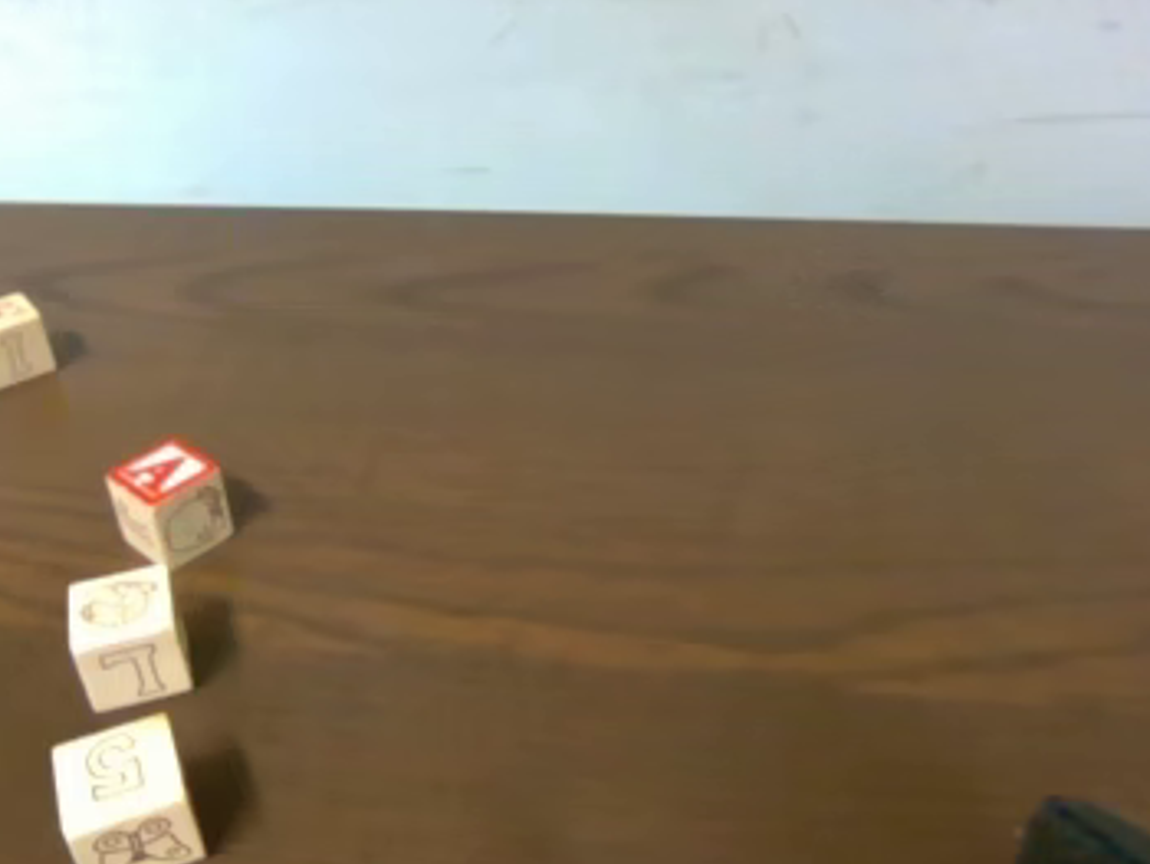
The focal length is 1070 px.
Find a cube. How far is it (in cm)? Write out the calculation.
Position in the image: (129, 826)
Edges: (60, 826), (182, 787)
Span in pixels = √((182 - 60)² + (826 - 787)²) = 128 px
Physical span ≈ 3.0 cm
Depth = focal length · physical span / span in pixels = 1070 · 3.0 / 128 = 25.1 cm
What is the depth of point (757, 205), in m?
0.61
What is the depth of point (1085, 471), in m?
0.40
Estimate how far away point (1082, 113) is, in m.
0.56
